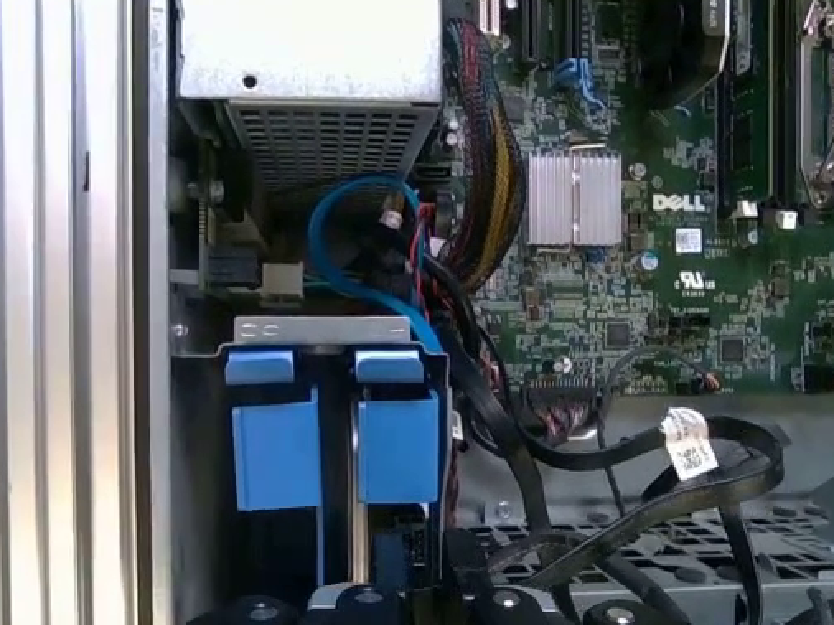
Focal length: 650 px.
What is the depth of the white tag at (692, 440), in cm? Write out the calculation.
Physical size ≈ 1.3 cm
Opposite edges: (666, 448), (707, 436)
Size in pixels = √((707 - 666)² + (448 - 436)²) = 43 px
Depth = focal length · physical size / size in pixels = 650 · 1.3 / 43 = 19.7 cm
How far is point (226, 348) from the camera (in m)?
0.162
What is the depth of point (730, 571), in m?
0.243
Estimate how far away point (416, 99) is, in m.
0.155
